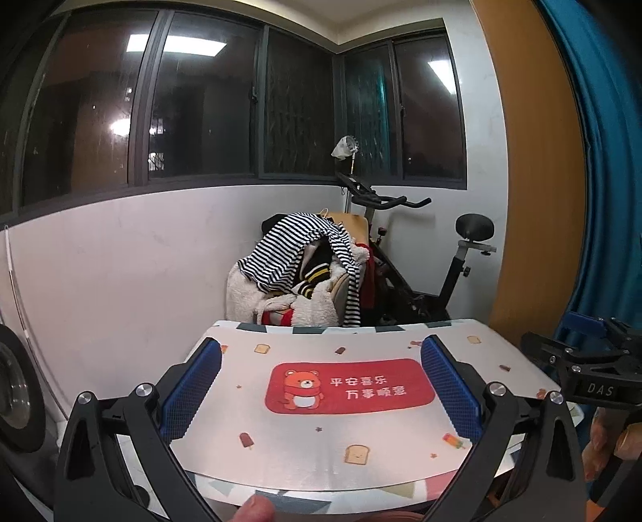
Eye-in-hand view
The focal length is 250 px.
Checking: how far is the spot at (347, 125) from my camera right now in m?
1.803
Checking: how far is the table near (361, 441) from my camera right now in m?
0.362
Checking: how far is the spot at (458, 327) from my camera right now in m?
0.733
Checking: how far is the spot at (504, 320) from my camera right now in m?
0.691
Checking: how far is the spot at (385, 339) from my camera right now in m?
0.705
